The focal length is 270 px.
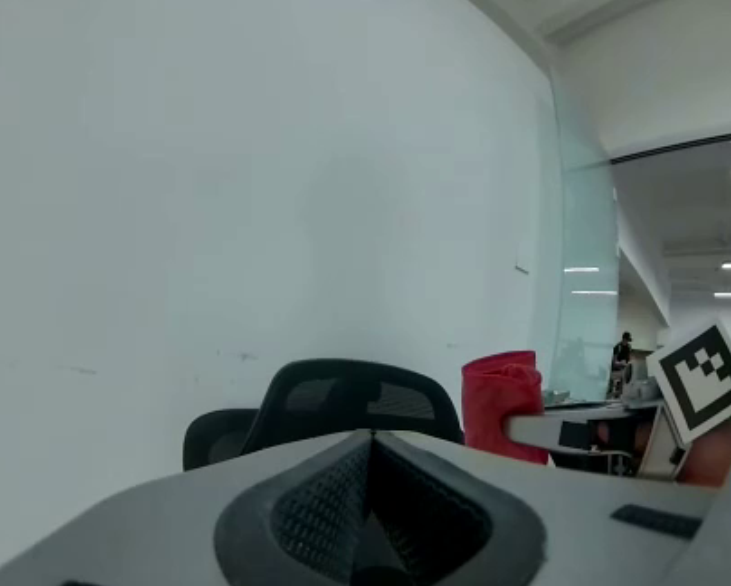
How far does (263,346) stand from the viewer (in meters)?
0.47

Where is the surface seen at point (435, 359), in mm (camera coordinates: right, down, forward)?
(172, 164, 653)

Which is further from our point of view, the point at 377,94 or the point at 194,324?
the point at 377,94

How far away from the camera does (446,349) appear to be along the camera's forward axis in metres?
0.67

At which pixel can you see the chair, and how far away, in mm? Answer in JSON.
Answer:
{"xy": [355, 386], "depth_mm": 428}

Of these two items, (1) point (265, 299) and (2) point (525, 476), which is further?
(1) point (265, 299)

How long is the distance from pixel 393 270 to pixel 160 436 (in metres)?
0.56

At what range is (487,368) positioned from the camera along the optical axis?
0.22 metres

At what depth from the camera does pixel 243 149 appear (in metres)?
0.45

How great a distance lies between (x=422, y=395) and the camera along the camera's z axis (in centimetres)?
44.1

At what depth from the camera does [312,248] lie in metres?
0.52

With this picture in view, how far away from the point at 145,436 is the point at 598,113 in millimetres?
2553

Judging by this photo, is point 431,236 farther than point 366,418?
Yes

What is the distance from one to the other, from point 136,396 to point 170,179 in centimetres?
37.5

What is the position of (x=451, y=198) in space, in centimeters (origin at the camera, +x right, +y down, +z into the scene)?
(22.8, -25.4, 68.8)

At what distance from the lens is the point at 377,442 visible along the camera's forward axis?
0.10 m

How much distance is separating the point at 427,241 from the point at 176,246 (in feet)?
1.74

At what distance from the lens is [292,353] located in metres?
0.49
